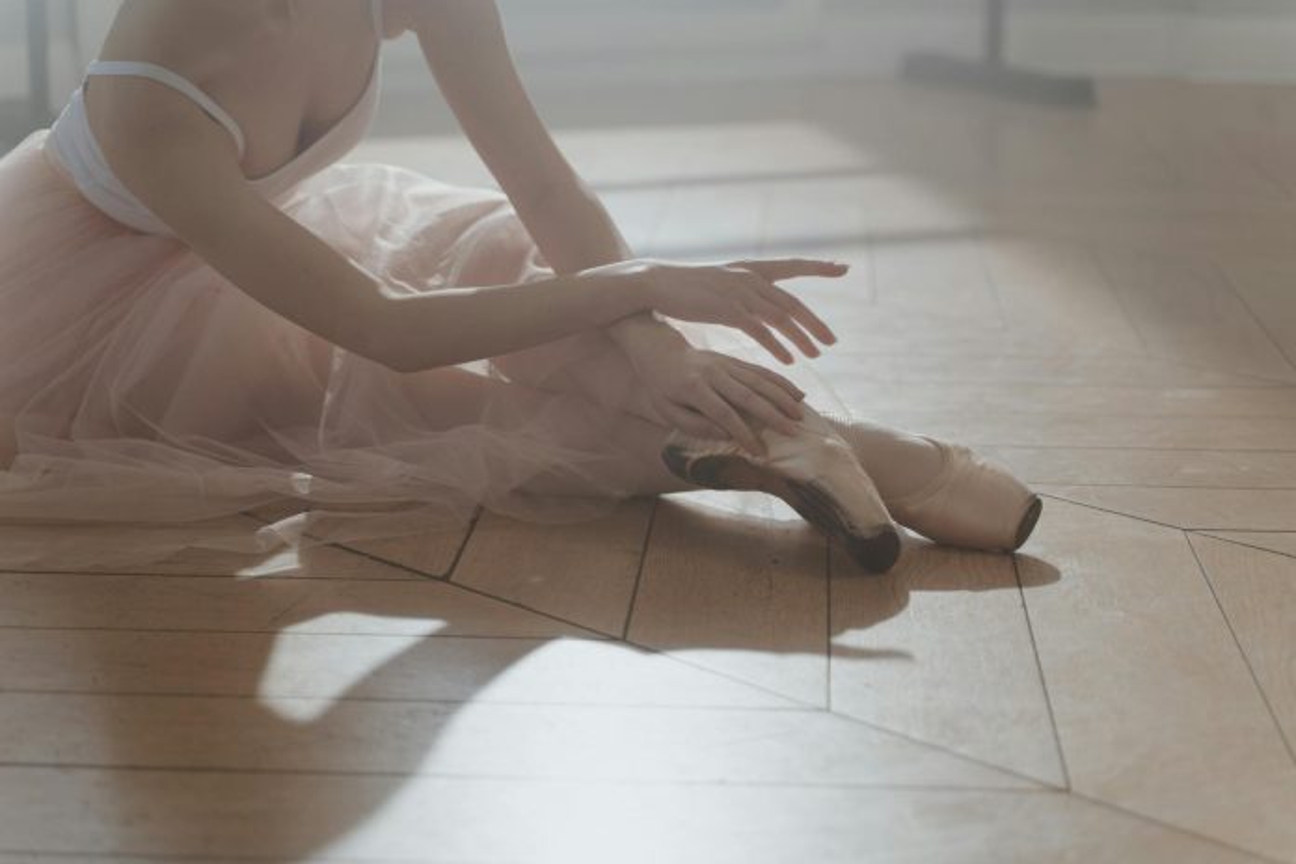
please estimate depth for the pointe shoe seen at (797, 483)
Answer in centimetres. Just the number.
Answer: 225.8
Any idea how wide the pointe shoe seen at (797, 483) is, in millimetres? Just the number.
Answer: 71
